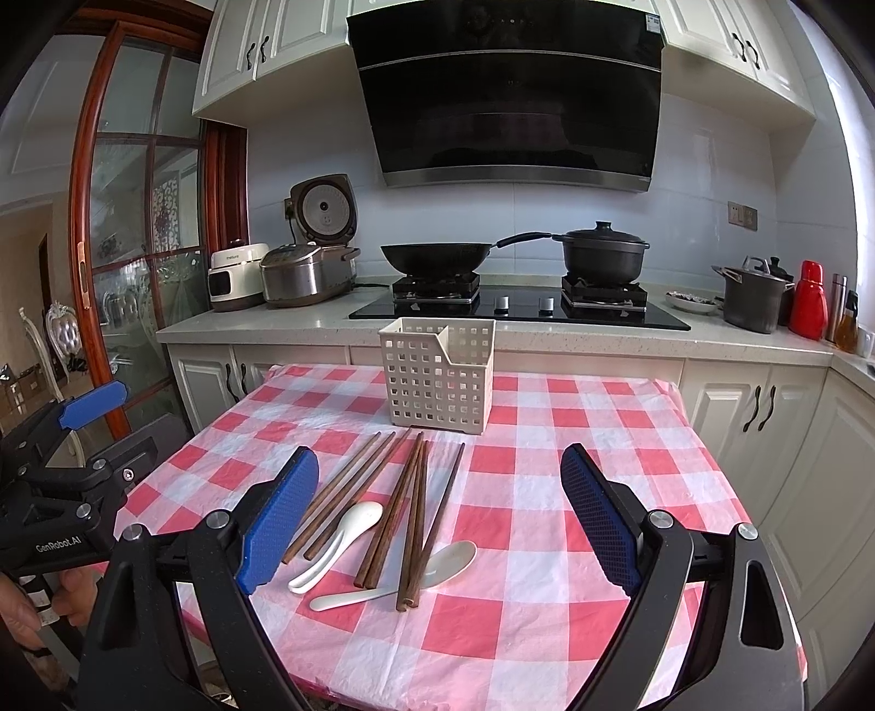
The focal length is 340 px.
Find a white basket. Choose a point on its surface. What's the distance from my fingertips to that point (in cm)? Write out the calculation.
Where the fingertips would meet: pixel (442, 454), depth: about 12.9 cm
White basket: pixel (436, 361), depth: about 44.1 cm
Ahead = object depth - fingertip depth = 44.1 - 12.9 = 31.2 cm
Right of the fingertips: about -0.6 cm
Down from the fingertips: about -3.6 cm
Total distance = sqrt(ahead^2 + right^2 + down^2) = sqrt(31.2^2 + (-0.6)^2 + (-3.6)^2) = 31.4 cm
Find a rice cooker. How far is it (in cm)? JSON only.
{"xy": [235, 285], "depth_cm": 98.3}
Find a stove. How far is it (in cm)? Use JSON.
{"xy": [578, 302], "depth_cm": 78.9}
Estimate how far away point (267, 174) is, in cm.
118.8
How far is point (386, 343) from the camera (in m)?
0.452
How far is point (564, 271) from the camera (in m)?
1.116
